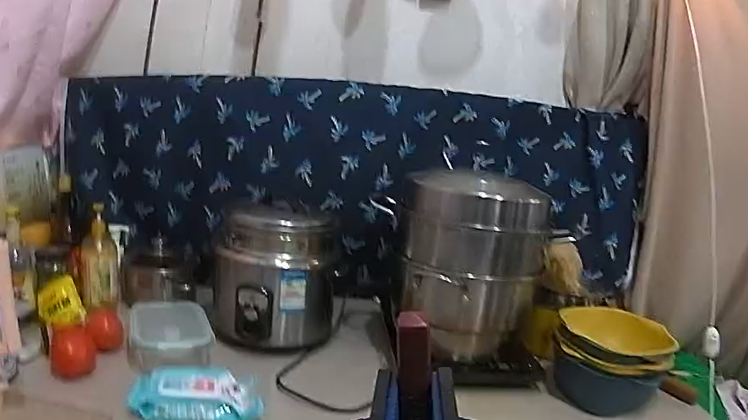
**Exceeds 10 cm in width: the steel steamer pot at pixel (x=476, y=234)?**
Yes

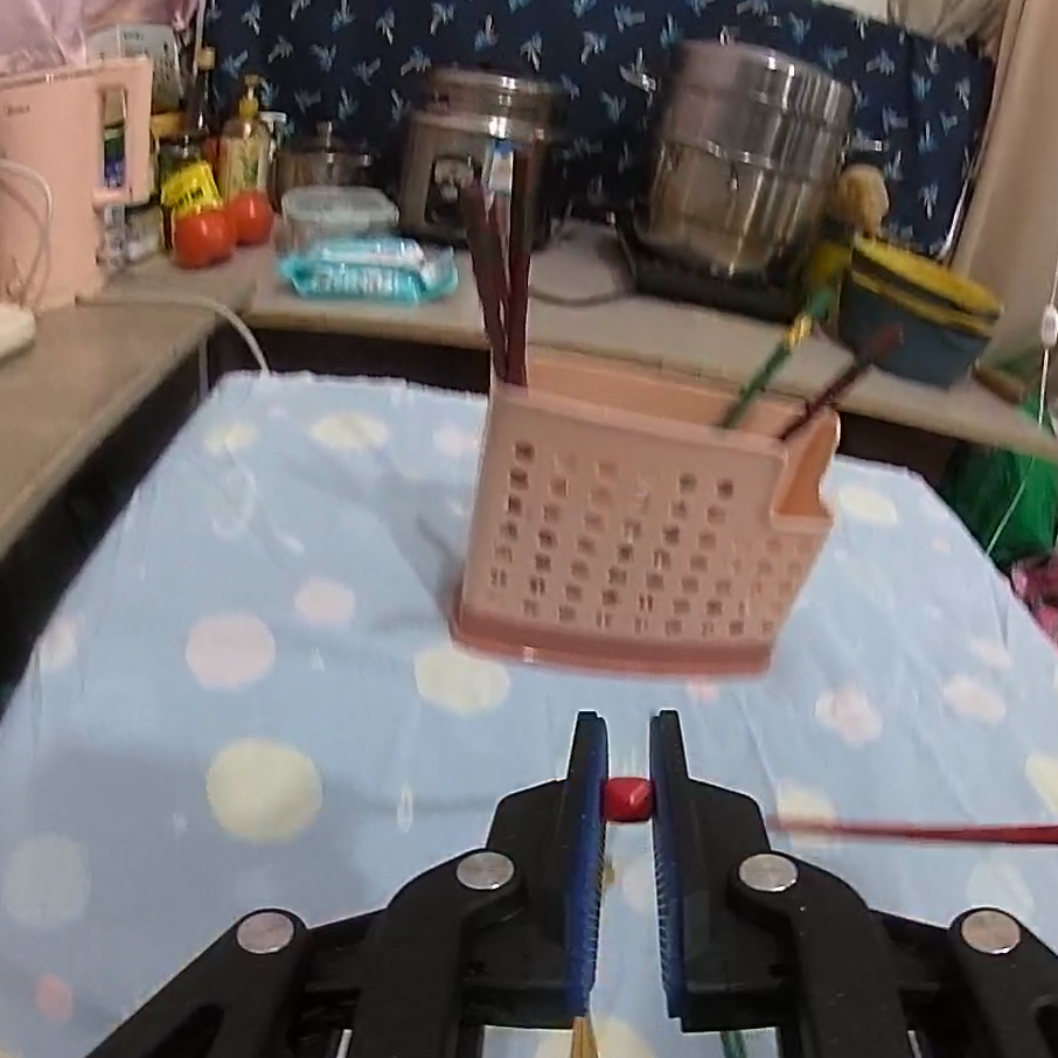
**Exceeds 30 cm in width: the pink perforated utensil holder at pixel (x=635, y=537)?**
No

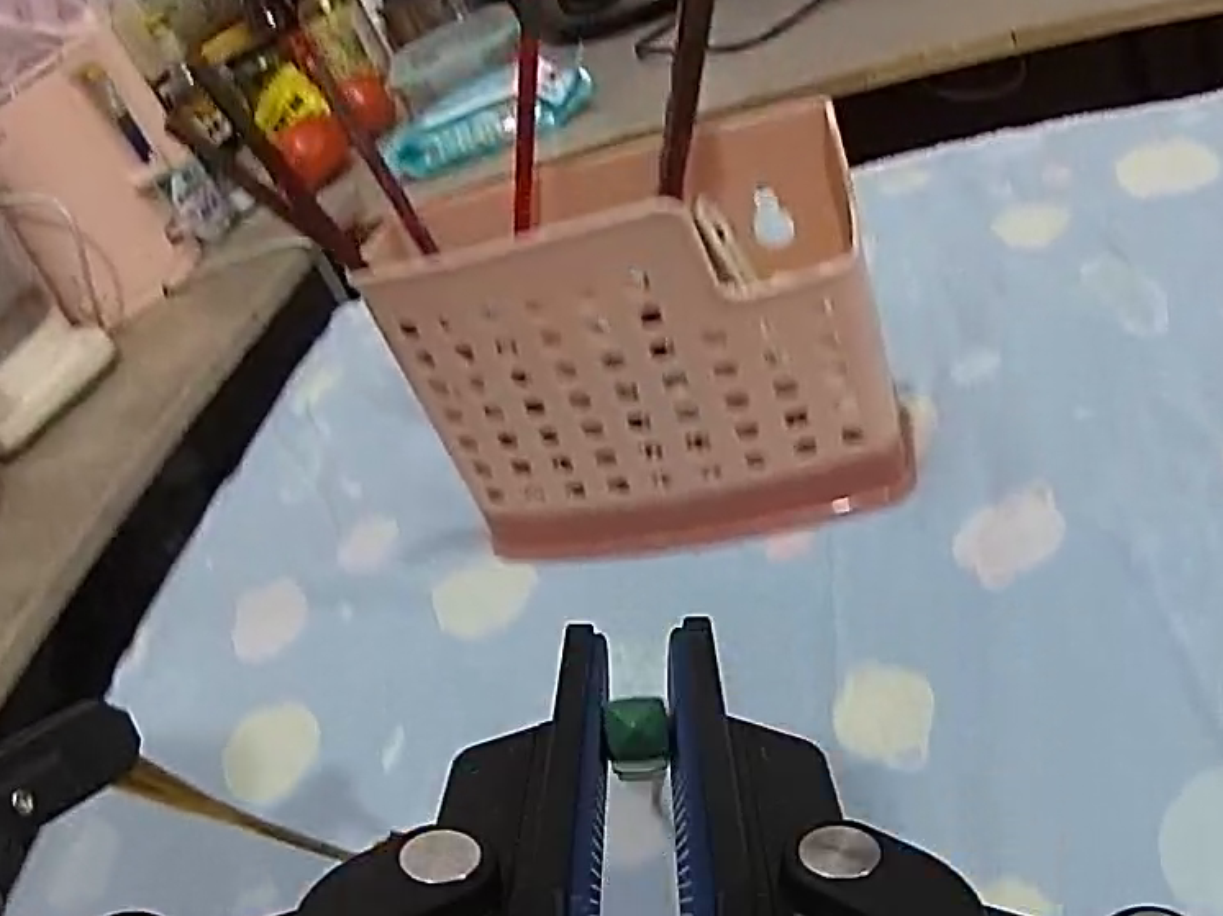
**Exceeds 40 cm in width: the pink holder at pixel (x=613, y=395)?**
No

